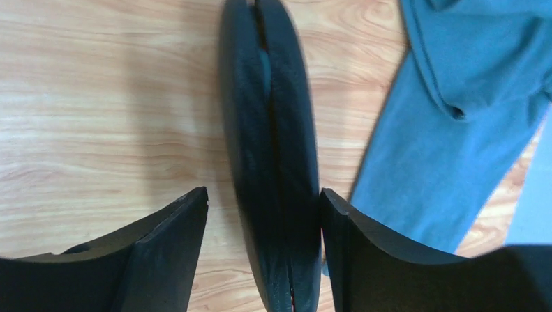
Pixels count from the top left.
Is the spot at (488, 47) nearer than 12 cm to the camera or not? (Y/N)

N

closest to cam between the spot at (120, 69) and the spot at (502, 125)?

spot at (120, 69)

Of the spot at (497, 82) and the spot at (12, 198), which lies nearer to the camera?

spot at (12, 198)

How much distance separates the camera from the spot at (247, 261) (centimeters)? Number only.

19.2

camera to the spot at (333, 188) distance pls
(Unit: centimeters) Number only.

20.5

